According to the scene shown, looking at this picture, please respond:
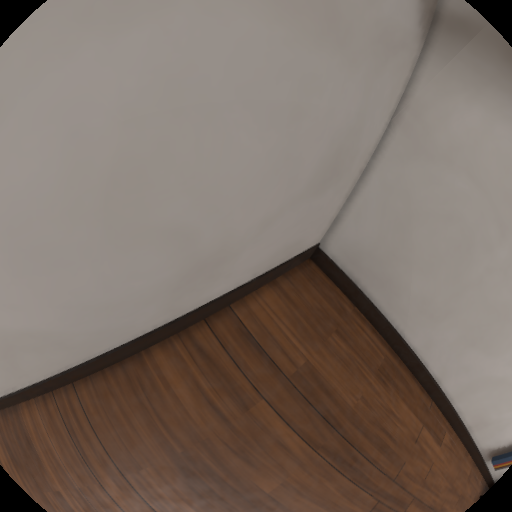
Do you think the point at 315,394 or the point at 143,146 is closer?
the point at 143,146

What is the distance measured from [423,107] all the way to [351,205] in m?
0.505

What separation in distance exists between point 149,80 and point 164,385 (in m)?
0.691

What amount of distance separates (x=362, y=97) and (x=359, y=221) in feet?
1.692

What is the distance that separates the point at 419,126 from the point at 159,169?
76.6 cm

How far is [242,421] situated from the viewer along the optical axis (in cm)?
46.0

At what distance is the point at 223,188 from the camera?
1.002 ft

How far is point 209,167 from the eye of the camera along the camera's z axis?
0.257 metres

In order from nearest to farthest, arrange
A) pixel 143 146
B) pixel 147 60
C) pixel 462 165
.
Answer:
1. pixel 147 60
2. pixel 143 146
3. pixel 462 165

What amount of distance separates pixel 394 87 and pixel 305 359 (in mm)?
965

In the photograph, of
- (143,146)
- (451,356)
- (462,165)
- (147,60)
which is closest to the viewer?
(147,60)

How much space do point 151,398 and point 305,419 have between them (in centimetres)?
49.9

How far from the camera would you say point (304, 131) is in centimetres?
31.2

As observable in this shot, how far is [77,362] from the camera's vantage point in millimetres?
331

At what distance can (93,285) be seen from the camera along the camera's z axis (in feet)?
0.815

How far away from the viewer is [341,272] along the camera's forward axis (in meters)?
0.877

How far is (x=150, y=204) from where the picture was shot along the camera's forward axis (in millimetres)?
236

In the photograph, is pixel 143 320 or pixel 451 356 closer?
pixel 143 320

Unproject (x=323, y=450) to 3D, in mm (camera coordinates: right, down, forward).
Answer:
(230, 662, 417)

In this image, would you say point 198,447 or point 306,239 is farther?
point 306,239

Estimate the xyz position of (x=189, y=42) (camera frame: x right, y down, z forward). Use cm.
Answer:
(-6.6, -21.1, 10.6)

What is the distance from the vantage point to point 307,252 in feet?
2.917

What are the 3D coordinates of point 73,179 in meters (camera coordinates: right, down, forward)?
(-0.193, -0.081, 0.136)
